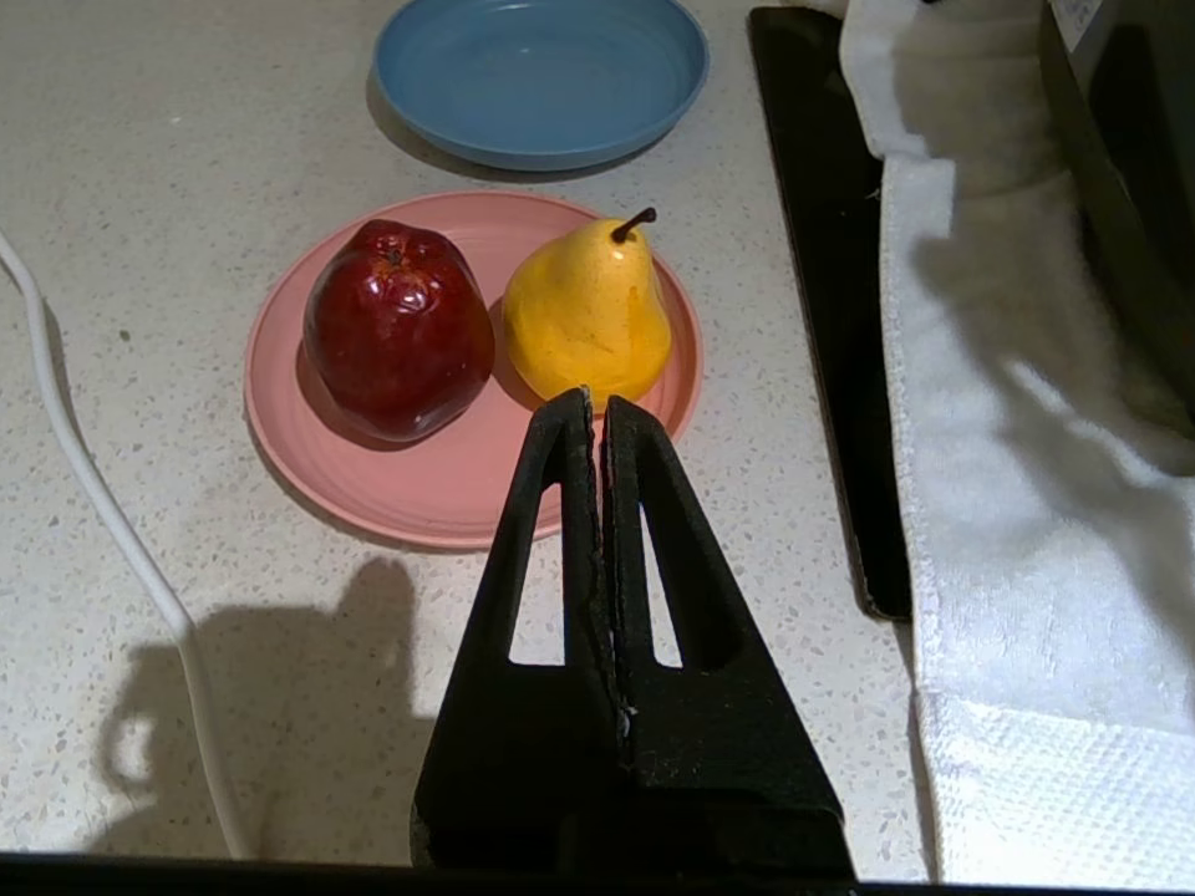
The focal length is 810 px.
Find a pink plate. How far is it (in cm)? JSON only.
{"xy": [420, 493], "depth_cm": 30.2}
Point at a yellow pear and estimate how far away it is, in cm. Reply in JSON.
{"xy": [580, 306], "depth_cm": 27.9}
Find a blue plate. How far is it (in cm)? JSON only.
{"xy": [540, 85], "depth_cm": 45.2}
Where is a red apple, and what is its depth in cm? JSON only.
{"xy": [397, 337], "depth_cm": 26.3}
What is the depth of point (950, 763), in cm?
25.7
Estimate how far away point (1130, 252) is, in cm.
31.1
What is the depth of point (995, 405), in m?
0.334
